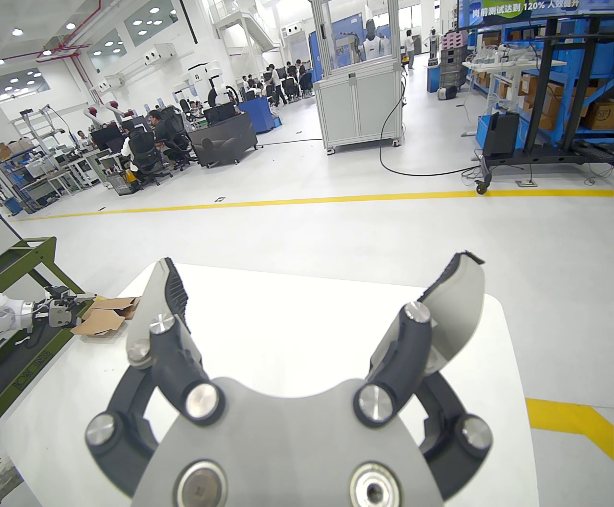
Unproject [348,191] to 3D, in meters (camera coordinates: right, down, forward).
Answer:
(0.438, -0.454, 2.173)

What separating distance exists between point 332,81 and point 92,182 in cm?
411.6

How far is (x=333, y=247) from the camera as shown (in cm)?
160.0

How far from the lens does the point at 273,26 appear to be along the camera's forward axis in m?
5.757

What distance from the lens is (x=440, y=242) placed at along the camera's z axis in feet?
4.590

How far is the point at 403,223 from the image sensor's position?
64.17 inches

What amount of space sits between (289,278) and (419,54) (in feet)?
24.636

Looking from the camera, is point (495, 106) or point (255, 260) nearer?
point (255, 260)

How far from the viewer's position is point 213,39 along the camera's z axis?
4935mm

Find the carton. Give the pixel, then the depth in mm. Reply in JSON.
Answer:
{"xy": [107, 315], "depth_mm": 595}

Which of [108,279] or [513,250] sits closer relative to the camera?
[513,250]

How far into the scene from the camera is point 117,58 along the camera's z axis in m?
4.775

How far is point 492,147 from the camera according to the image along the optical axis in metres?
1.714

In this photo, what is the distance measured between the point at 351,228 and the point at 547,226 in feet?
3.933

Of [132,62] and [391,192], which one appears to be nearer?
[391,192]

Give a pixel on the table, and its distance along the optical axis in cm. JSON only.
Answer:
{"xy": [297, 311], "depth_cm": 52.1}

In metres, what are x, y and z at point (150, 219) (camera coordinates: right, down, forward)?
(-1.710, -0.223, 2.544)

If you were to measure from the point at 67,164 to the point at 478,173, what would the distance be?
5140 millimetres

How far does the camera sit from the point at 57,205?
11.113 feet

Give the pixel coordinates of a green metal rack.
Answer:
(29, 268)
